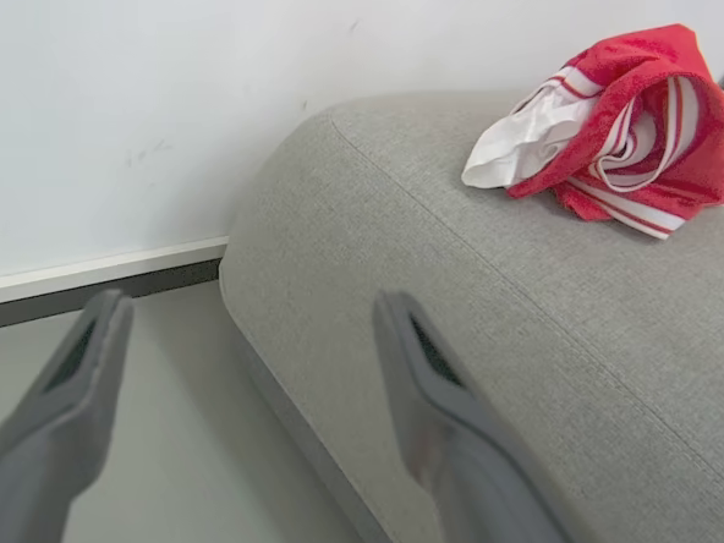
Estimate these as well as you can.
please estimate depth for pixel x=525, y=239 44.2 cm
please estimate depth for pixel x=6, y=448 6.8 cm
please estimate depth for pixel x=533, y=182 44.8 cm
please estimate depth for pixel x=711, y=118 40.8 cm
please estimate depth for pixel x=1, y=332 58.5 cm
